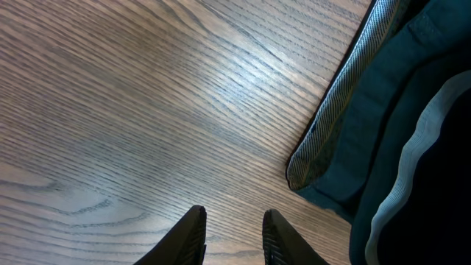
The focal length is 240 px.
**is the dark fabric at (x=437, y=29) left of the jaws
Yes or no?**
no

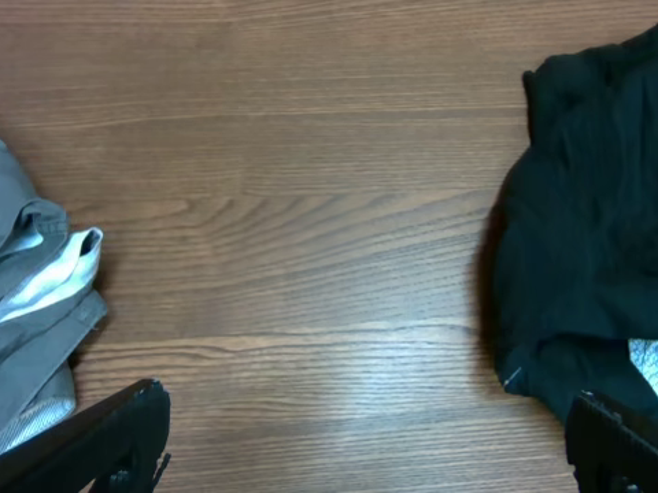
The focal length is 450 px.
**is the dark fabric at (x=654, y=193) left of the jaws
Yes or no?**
no

